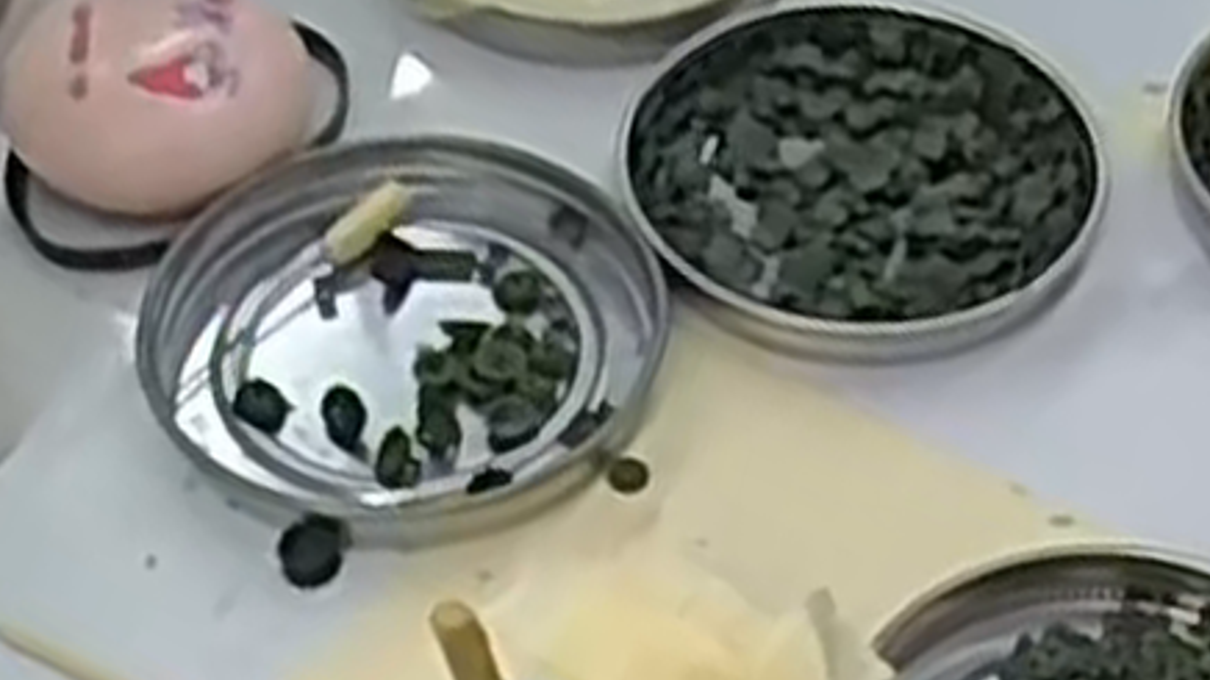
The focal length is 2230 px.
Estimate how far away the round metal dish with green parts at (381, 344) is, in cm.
35.1
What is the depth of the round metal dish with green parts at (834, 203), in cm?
37.4
